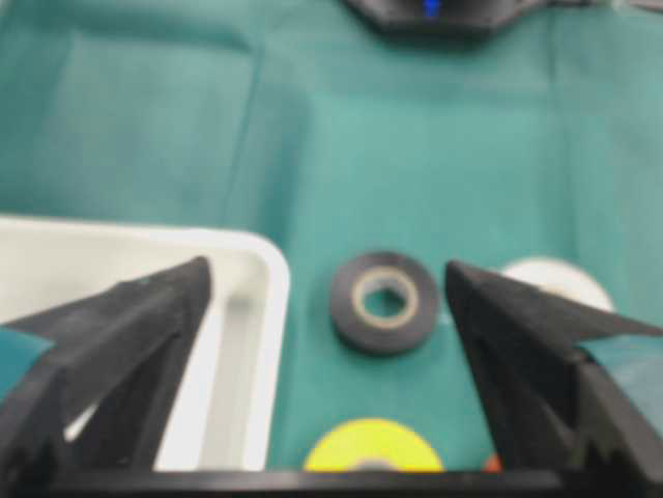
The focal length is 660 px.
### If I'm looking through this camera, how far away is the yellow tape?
13.7 in

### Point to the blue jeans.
I don't see any blue jeans in this image.

